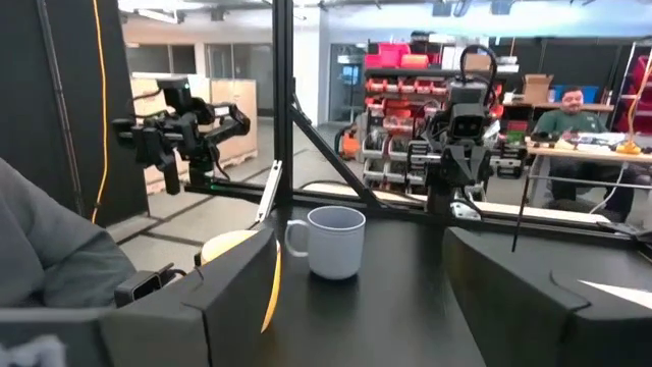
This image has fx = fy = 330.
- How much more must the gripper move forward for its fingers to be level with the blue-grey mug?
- 305 millimeters
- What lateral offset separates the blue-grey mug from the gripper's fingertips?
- left: 3 millimeters
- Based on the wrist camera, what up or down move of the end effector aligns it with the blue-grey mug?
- down: 181 millimeters
